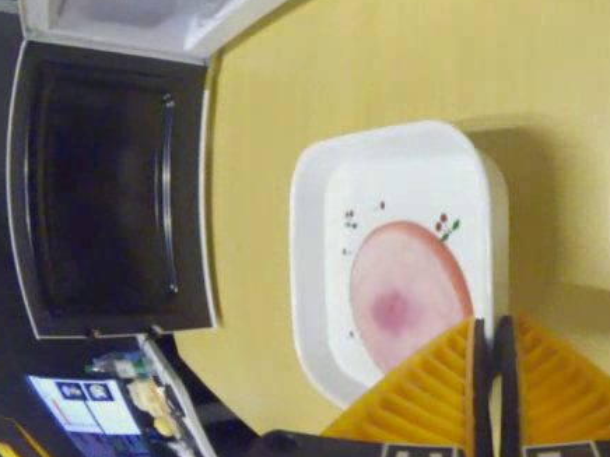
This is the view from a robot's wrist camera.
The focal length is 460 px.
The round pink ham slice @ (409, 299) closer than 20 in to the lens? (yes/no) yes
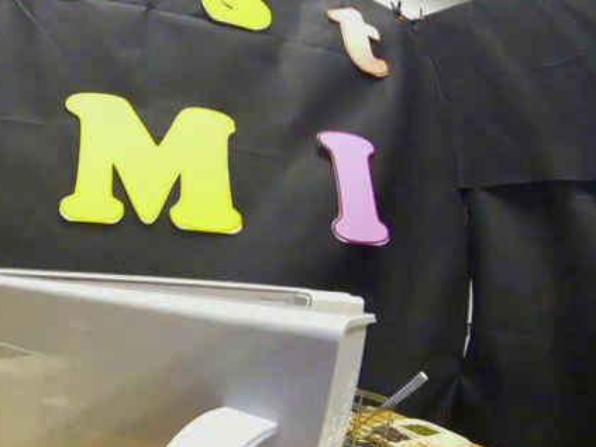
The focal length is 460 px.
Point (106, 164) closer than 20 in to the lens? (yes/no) no
